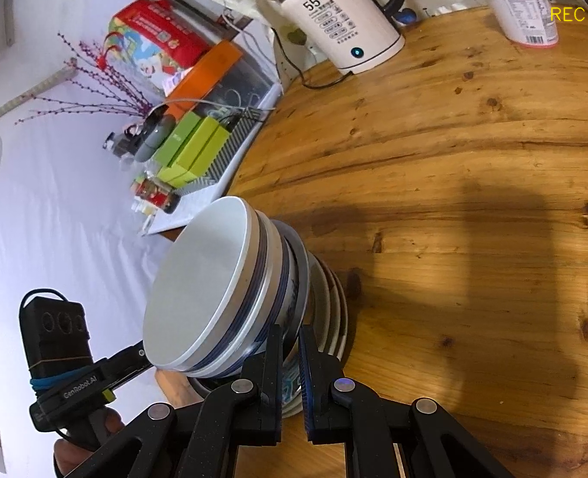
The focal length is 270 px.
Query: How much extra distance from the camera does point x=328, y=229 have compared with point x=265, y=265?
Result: 13.0 cm
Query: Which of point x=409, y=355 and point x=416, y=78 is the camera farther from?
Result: point x=416, y=78
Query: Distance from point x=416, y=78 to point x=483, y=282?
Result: 27.6 cm
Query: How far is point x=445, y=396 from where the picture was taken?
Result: 11.5 cm
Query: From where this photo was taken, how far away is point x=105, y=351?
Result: 94.4 cm
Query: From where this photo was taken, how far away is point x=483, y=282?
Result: 13.3 cm
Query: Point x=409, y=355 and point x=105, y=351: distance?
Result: 133.4 cm
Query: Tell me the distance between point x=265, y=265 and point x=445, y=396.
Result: 12.7 cm
